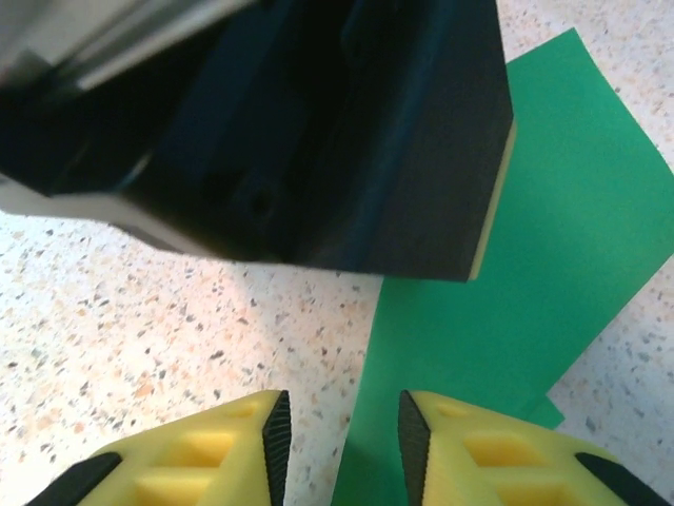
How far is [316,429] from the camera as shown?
126mm

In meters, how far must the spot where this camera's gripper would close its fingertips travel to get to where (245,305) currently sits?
0.07

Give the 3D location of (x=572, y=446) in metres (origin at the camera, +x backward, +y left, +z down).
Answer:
(-0.063, -0.036, 0.029)

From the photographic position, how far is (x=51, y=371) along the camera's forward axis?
13.2cm

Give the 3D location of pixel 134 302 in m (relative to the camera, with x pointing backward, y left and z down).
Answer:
(-0.146, 0.073, 0.016)

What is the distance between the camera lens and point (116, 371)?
0.435ft

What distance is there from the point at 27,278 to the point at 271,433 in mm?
128

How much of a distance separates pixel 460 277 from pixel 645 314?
0.12m

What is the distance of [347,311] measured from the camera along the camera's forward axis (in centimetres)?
14.8

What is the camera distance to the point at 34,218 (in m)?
0.16

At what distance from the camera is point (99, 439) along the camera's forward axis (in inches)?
4.80

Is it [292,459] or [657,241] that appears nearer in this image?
[292,459]

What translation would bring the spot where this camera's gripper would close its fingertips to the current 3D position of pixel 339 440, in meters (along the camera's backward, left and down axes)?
(-0.032, 0.001, 0.021)

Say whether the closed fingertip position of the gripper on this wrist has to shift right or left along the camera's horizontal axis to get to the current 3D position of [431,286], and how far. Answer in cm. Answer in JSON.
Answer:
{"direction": "right", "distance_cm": 3.3}

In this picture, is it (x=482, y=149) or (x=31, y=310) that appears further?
(x=31, y=310)

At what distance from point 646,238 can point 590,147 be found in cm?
4.8

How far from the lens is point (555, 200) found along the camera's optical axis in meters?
0.17

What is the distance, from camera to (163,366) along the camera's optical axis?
0.13 m

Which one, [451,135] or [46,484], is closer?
[451,135]

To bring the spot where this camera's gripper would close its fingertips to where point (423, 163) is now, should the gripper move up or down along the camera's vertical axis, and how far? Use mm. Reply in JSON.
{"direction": "up", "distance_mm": 48}

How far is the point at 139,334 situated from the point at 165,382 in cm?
2.0

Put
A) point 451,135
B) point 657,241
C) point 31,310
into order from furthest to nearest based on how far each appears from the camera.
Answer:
point 657,241 → point 31,310 → point 451,135

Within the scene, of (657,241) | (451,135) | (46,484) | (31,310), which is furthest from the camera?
(657,241)

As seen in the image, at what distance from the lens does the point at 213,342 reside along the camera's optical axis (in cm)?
14.0

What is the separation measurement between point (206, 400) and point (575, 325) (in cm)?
13.1

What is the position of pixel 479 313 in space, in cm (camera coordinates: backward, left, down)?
(-14.9, -5.1, 2.0)

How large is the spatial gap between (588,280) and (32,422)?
0.645 feet
